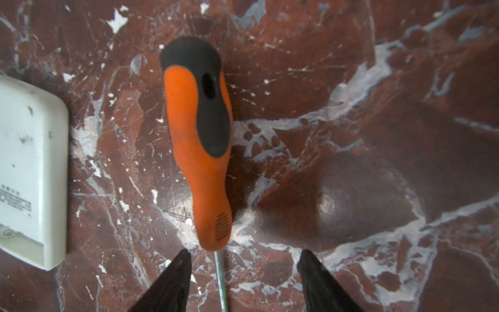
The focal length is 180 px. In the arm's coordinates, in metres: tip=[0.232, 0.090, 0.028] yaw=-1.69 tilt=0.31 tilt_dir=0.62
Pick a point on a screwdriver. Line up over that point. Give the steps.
Screwdriver: pixel (198, 102)
Spot straight below the gripper: (248, 230)
Error right in the picture ≈ -0.017 m
Error up in the picture ≈ 0.076 m
Picture right, in the arm's axes = (cos(yaw), sin(yaw)) = (cos(-1.69), sin(-1.69)) = (-0.119, -0.993)
Picture up, in the arm's axes = (-sin(yaw), cos(yaw)) = (0.993, -0.119)
Move = error right * picture right + error up * picture up = -0.017 * (-0.119, -0.993) + 0.076 * (0.993, -0.119) = (0.077, 0.008) m
Goal = tip + move = (0.232, 0.090) + (0.077, 0.008) = (0.309, 0.098) m
Distance to move = sqrt(0.077^2 + 0.008^2) = 0.077 m
Lined up before the move (within 0.02 m)? 0.077 >= 0.02, so no
